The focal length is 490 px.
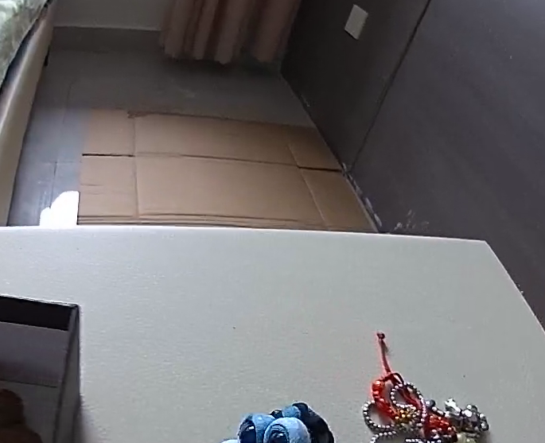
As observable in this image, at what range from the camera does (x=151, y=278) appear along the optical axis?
26.5 centimetres

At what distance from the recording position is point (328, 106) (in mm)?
1442

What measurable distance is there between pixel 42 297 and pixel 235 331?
10.4cm

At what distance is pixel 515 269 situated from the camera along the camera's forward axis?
0.762 m

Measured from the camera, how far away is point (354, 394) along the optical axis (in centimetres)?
24.1

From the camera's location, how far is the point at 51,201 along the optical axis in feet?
3.099

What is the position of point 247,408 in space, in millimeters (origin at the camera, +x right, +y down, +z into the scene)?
(-12, 87, 218)

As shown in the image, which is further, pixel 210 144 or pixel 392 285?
pixel 210 144

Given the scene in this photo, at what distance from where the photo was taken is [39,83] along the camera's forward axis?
132.1cm

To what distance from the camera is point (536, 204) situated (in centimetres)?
72.9

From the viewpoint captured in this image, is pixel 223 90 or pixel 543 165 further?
pixel 223 90

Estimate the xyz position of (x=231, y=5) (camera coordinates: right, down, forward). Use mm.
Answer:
(-124, -704, 1464)

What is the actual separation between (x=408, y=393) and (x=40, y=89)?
4.551 feet

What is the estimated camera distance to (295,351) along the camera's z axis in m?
0.253

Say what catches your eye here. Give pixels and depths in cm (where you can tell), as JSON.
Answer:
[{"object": "pale table", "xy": [265, 298], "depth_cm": 27.6}, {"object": "open black cardboard box", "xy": [70, 394]}]

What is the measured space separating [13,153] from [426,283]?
0.750 meters

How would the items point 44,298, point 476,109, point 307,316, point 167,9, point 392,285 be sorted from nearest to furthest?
point 44,298
point 307,316
point 392,285
point 476,109
point 167,9

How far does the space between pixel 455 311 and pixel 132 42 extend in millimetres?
1584
